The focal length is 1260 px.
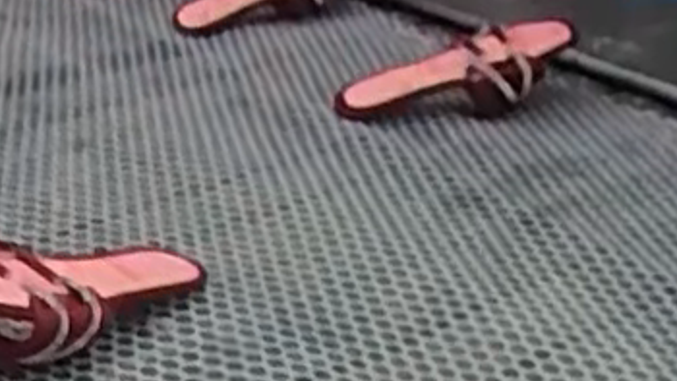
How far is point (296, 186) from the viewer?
1.074 metres

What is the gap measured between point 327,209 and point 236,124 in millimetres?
207

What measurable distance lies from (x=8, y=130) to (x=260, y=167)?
254mm

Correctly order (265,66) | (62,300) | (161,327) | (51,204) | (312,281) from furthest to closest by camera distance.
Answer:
(265,66)
(51,204)
(312,281)
(161,327)
(62,300)

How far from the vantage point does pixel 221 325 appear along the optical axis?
2.794 ft

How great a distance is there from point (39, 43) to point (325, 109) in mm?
426

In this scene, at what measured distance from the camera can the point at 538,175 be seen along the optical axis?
1.118 m

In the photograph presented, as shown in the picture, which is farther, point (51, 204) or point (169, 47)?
point (169, 47)

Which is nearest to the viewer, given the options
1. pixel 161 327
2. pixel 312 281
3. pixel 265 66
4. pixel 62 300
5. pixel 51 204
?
pixel 62 300

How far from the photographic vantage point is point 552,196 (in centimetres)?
107.7

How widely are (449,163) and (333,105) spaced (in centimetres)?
14.7

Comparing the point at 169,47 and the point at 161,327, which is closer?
the point at 161,327

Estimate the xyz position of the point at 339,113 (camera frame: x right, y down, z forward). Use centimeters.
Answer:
(0.0, -7.4, 121.9)

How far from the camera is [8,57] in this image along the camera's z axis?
4.513ft

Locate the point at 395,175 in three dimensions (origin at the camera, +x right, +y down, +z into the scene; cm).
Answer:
(5.0, -1.4, 112.1)

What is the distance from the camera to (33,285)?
761 mm

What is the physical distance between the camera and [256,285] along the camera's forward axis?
0.920 metres

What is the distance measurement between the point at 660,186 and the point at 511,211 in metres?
0.145

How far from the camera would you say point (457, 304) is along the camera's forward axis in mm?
895

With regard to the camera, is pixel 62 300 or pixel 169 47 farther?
pixel 169 47

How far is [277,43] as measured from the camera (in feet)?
4.826

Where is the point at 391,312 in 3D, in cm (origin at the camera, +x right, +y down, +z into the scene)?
(3.7, 8.6, 88.7)

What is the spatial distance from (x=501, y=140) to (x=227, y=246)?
326 millimetres
